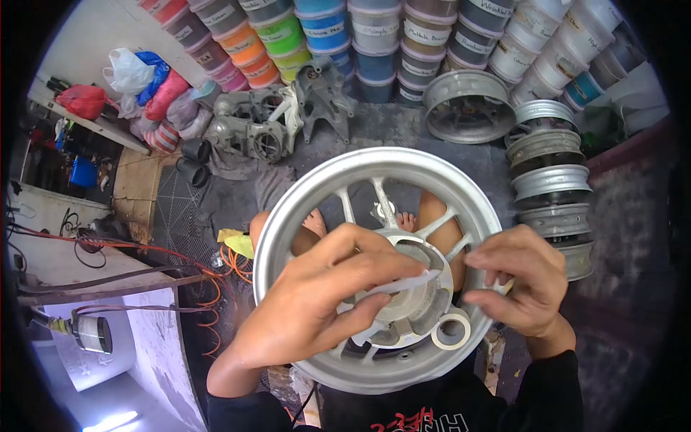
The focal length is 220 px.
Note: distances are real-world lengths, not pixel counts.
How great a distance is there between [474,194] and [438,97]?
0.53 metres

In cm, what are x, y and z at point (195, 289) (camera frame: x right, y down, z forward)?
(-75.6, 38.4, 86.5)

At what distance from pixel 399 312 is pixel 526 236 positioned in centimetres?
19.8

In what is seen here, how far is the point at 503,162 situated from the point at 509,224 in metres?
0.28

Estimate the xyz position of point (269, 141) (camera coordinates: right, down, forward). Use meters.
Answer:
(-0.313, -0.289, 0.826)

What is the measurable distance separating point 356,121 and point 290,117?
0.919 ft

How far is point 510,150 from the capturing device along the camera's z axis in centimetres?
64.2

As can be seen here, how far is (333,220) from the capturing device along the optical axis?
83.6 cm

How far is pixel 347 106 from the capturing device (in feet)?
2.33

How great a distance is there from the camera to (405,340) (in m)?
0.23

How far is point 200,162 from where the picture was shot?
2.952 feet

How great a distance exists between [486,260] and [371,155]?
0.598ft

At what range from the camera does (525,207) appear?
0.75m

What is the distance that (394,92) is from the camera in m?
0.86

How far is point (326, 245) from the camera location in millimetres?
153

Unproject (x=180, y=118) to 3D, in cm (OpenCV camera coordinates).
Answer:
(-86.6, -49.3, 83.0)

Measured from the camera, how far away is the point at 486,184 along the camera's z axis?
0.78 metres
